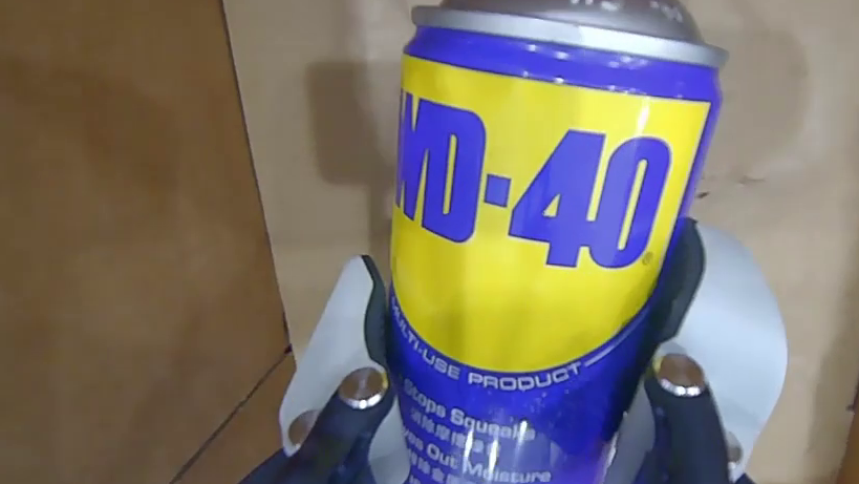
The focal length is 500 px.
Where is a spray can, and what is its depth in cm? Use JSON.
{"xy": [557, 85], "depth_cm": 7.2}
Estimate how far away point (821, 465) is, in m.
0.198
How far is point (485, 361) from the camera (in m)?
0.092
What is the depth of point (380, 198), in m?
0.171
